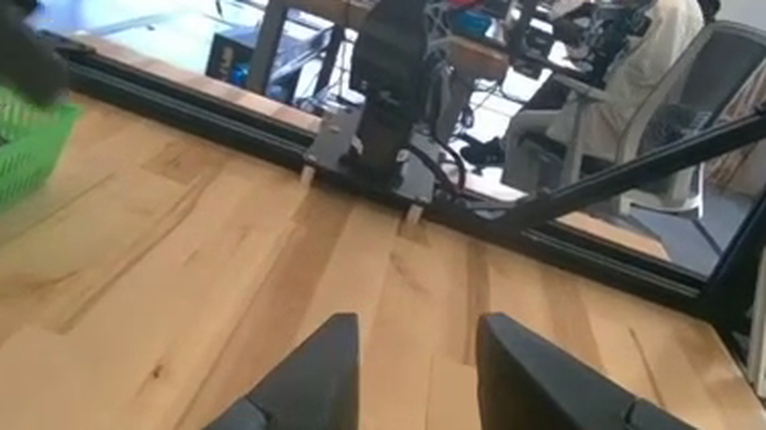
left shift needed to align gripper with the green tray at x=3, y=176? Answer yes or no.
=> Yes.
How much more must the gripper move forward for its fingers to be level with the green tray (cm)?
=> Approx. 29.1 centimetres.
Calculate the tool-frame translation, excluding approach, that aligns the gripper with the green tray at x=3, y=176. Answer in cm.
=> Left: 23.6 centimetres; down: 6.0 centimetres.
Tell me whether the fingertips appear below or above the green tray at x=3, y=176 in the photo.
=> Below.
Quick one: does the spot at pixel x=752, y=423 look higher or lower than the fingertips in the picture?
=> Lower.
